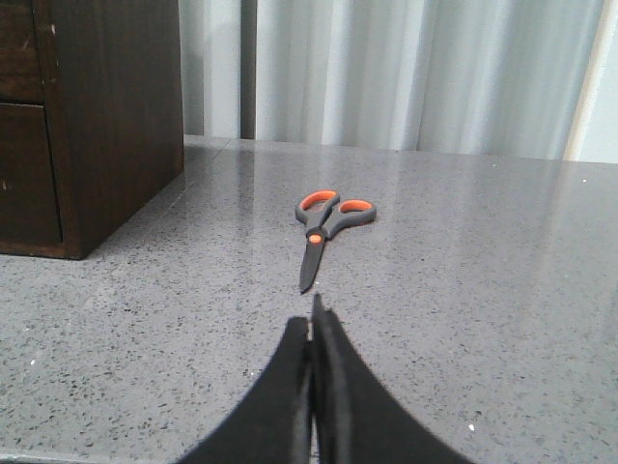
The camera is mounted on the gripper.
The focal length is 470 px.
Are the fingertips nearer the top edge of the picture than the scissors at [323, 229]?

no

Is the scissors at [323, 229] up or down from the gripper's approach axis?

down

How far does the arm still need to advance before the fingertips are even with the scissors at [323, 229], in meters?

0.298

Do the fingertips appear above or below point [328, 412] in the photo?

above

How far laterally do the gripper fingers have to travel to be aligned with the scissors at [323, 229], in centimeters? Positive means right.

1.1

